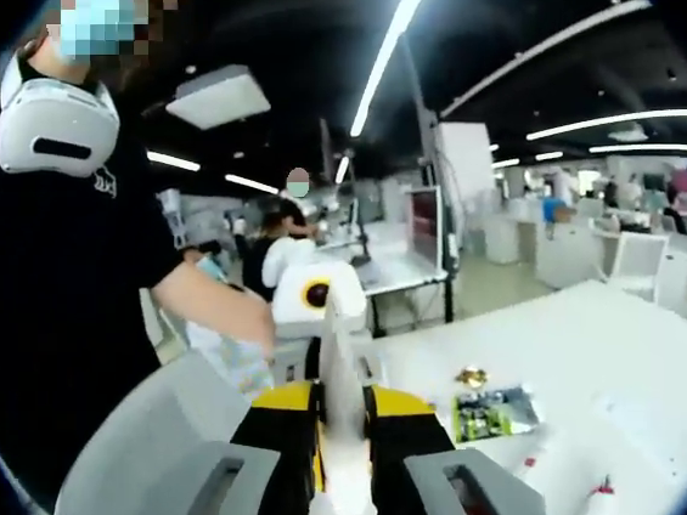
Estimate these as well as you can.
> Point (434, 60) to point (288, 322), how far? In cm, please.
~344.0 cm
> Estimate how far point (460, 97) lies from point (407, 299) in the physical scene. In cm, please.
~335.2 cm
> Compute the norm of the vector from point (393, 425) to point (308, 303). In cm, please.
~13.2 cm
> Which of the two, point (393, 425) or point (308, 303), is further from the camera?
Point (308, 303)
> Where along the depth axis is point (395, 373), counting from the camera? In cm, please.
~50.0 cm
